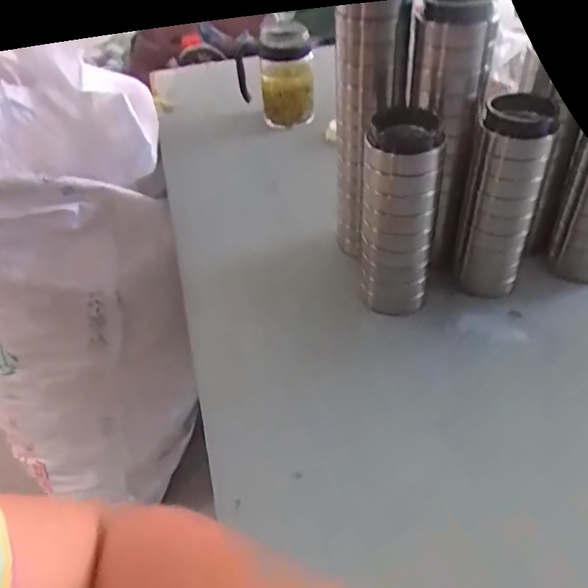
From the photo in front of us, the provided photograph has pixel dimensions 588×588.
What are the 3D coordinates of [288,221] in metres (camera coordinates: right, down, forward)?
(-0.008, -0.112, 0.883)

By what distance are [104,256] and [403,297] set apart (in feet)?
1.66

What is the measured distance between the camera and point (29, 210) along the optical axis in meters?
0.78

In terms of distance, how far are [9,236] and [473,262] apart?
61.8cm

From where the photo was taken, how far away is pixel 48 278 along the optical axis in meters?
0.87

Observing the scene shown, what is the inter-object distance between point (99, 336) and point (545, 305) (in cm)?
62.1

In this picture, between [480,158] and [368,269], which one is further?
[368,269]

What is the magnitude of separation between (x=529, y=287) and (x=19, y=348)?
75.5 centimetres

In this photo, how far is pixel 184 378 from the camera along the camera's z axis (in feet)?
3.21

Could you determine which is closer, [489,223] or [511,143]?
[511,143]

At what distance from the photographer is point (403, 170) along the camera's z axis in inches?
19.05

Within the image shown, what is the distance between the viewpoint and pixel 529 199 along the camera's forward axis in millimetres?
514

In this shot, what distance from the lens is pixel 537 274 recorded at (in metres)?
0.61

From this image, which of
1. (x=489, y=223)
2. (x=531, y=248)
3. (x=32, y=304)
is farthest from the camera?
(x=32, y=304)

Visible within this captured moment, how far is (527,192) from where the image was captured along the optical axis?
20.03 inches

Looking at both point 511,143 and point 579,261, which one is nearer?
point 511,143

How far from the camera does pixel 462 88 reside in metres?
0.50

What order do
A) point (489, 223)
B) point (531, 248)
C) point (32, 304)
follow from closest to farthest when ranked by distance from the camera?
point (489, 223)
point (531, 248)
point (32, 304)

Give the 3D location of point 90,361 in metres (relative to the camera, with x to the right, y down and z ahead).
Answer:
(-0.317, 0.105, 0.890)

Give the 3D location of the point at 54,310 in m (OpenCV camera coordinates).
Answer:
(-0.350, 0.025, 0.834)

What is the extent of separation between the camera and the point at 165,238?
0.81 metres

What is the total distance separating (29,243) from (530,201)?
0.66 meters

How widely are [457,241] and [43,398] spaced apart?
737mm
